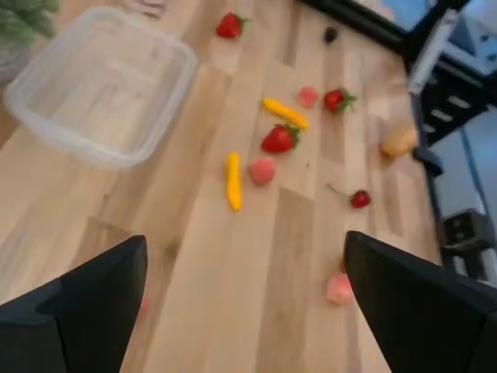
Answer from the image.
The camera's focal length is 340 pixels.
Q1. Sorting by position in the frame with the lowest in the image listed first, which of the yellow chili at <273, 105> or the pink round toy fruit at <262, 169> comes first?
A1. the pink round toy fruit

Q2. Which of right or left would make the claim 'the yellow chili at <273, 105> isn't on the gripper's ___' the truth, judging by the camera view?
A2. left

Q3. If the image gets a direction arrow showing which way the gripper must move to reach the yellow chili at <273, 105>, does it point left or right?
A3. right

